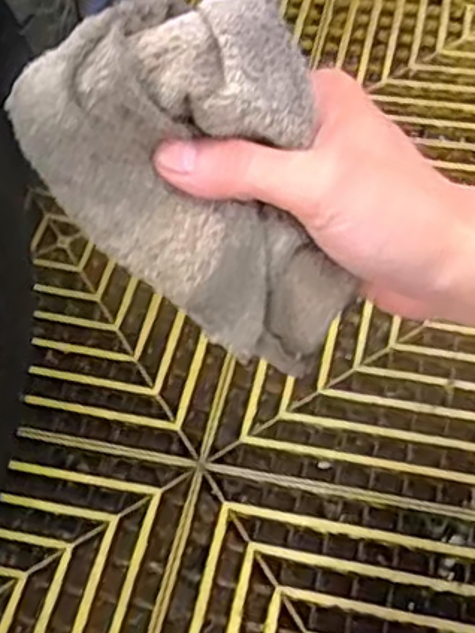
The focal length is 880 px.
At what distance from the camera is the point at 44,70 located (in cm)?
31.1

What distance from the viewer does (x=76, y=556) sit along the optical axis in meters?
0.924

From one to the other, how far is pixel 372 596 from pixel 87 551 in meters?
0.288

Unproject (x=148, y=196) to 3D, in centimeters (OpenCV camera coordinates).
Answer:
(-3.3, -4.5, 32.7)

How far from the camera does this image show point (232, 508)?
92.0 centimetres

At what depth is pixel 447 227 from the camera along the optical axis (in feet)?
1.046

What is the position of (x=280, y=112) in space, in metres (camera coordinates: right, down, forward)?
(0.015, -0.072, 0.309)

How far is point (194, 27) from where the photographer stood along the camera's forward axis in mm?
300

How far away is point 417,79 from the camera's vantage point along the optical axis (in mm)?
1197

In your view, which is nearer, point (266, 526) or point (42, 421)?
point (266, 526)

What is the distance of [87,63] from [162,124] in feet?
0.109

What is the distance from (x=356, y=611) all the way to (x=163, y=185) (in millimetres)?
629

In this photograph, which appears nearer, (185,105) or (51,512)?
(185,105)

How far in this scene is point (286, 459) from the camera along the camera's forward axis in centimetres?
94.4

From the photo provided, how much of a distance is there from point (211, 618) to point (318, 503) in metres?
0.153

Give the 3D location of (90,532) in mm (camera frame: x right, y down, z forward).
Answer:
(-148, 217, 935)

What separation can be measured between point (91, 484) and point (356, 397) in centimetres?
29.3

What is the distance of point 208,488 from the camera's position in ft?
3.121

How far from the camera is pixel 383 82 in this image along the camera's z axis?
1198 millimetres

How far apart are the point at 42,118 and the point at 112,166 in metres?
0.030

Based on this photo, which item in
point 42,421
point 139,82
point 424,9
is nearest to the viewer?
point 139,82

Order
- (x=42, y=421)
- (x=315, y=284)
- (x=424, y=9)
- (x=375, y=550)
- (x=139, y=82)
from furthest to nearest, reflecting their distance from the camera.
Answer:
(x=424, y=9) > (x=42, y=421) > (x=375, y=550) > (x=315, y=284) > (x=139, y=82)
